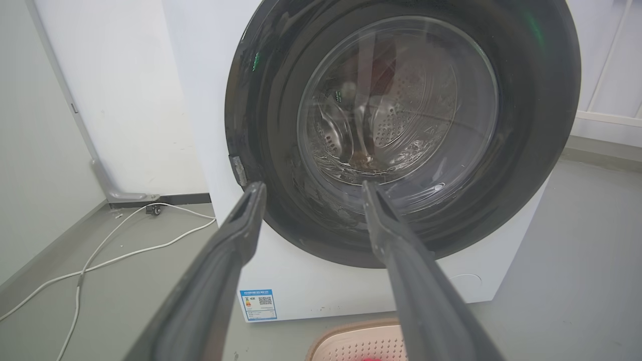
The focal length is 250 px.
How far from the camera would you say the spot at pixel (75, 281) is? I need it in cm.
Close to 75.4 cm.
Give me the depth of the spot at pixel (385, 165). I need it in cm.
I'd estimate 46.8 cm.
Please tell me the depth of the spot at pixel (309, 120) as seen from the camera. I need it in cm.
Around 39.1 cm.
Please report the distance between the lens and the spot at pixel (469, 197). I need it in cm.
The depth is 41.6 cm.
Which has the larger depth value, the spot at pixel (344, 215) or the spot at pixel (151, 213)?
The spot at pixel (151, 213), it's more distant.
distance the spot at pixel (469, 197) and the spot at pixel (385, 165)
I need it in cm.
Around 15.1 cm, point to point.
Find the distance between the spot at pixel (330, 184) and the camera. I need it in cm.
Looks like 43.3 cm.
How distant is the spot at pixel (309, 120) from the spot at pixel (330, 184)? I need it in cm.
Straight line: 11.7 cm.
